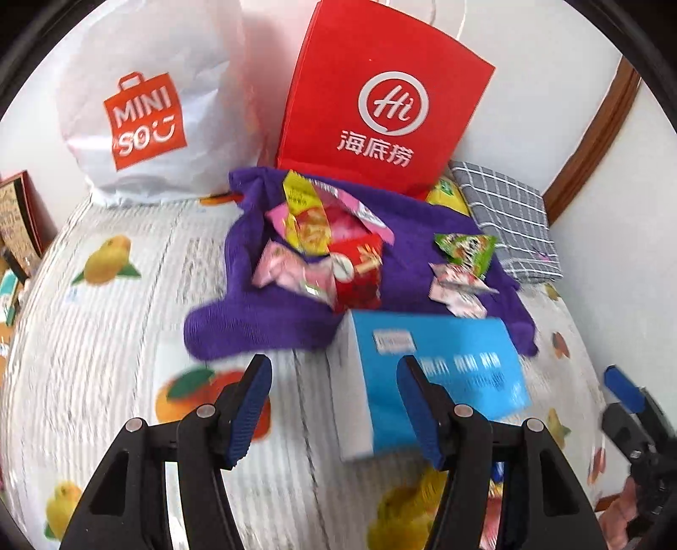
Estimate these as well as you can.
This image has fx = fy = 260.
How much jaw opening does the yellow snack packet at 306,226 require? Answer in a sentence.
It measures about 0.031 meters.
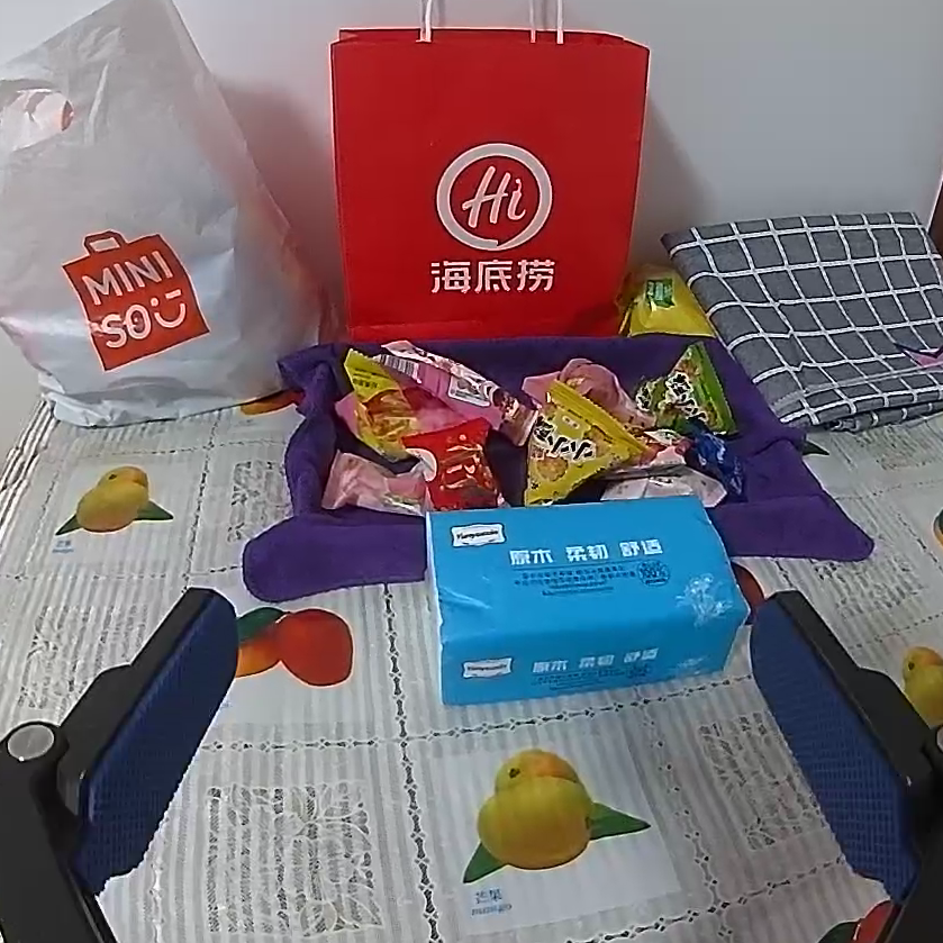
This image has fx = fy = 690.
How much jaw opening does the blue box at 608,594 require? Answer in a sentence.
It measures about 0.097 meters.
